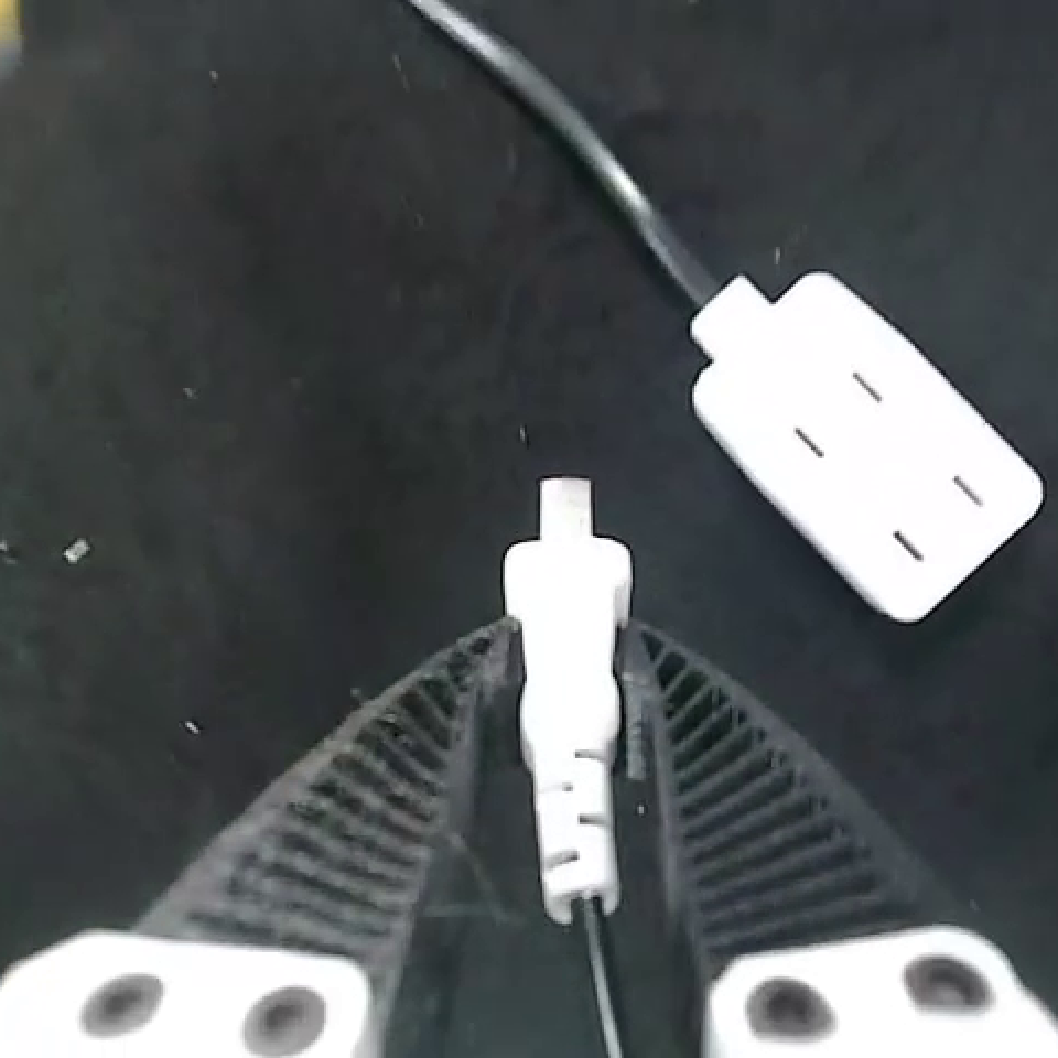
Starting above the white outlet socket, does the gripper need to move left in the image to reach the white two-prong plug?
yes

If a tool must reach the white outlet socket from the side not facing the white two-prong plug, is that right or left, from the camera's view?
right

